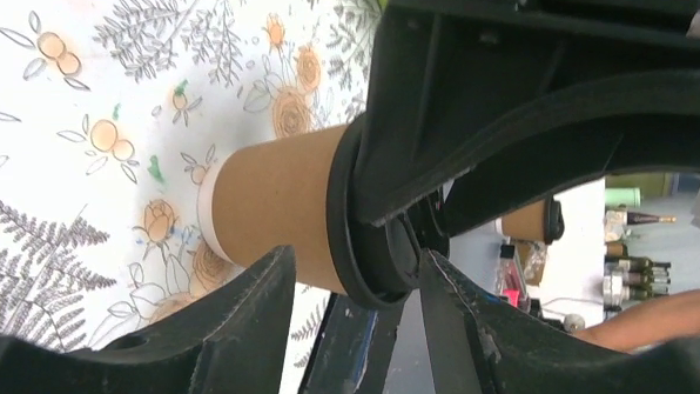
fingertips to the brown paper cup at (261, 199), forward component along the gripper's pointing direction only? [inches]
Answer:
~2.0 in
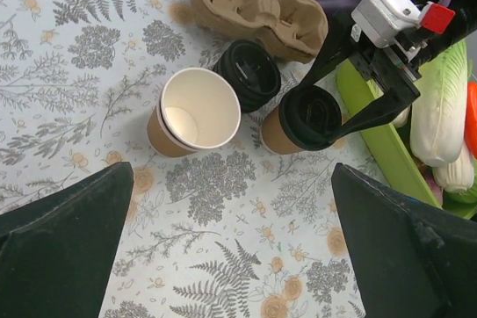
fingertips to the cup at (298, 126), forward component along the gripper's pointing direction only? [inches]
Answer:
~7.3 in
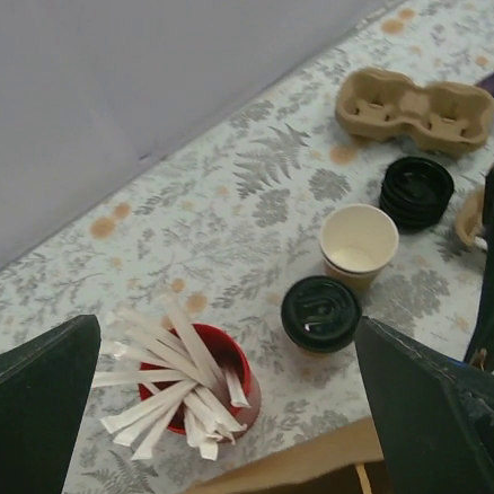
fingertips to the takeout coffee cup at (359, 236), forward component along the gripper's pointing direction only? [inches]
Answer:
~11.0 in
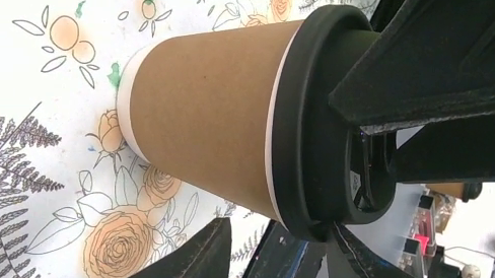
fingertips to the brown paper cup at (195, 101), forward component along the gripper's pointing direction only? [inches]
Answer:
~1.2 in
